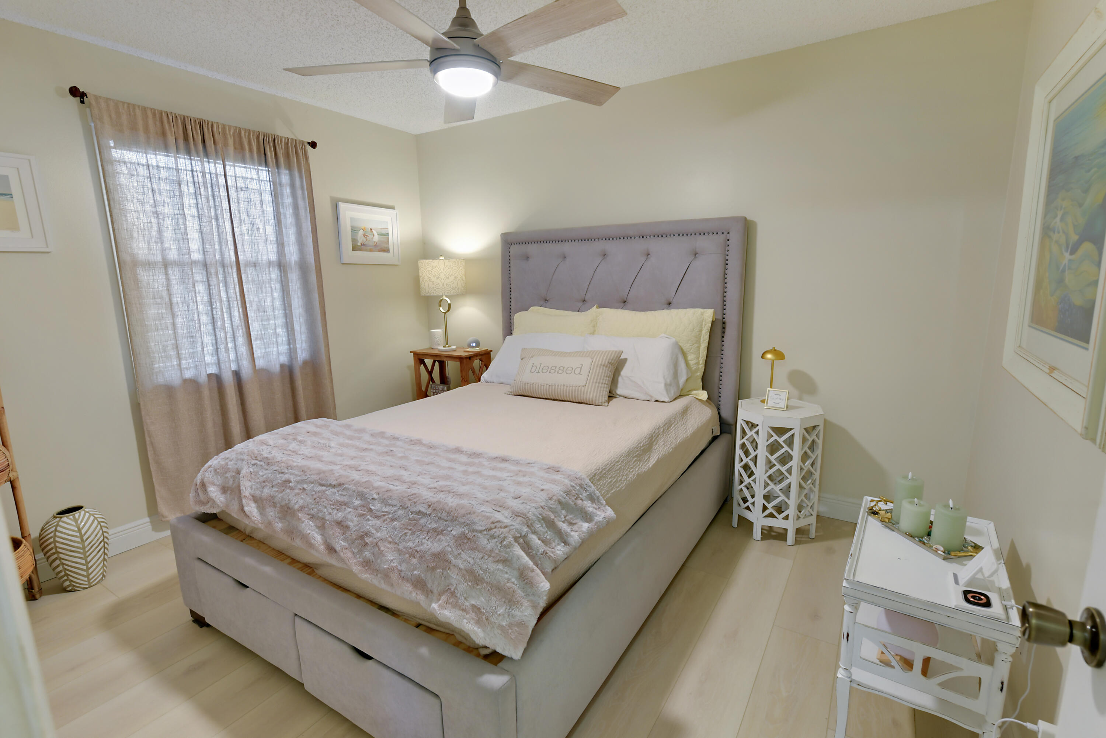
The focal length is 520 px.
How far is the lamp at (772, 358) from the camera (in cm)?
276.9
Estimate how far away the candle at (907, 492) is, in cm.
170.5
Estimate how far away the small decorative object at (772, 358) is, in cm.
276.9
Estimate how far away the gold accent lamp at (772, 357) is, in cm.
276.9
